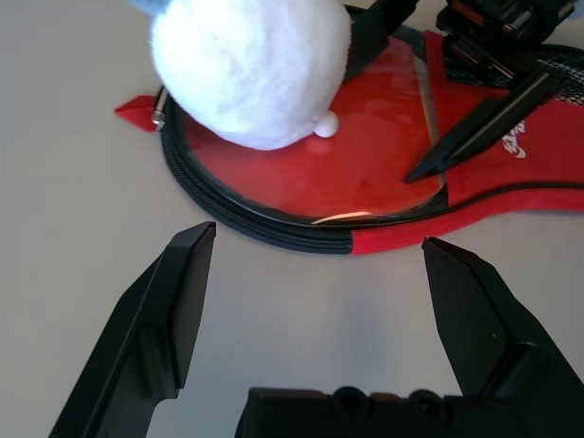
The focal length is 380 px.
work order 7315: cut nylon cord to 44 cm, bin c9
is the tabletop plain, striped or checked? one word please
plain
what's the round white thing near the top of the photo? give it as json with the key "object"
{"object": "fluffy white ball"}
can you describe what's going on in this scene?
a black two-fingered gripper is open over a plain pale surface. beyond it there's a red and black item with a rounded end and a shiny panel, with a fuzzy white ball sitting over part of it. some dark objects are in the upper right, and another black gripper-like shape seems to be reaching in there.
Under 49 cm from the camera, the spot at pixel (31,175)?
yes
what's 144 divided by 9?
it's 16
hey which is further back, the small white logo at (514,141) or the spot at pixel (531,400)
small white logo at (514,141)
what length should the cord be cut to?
44 cm
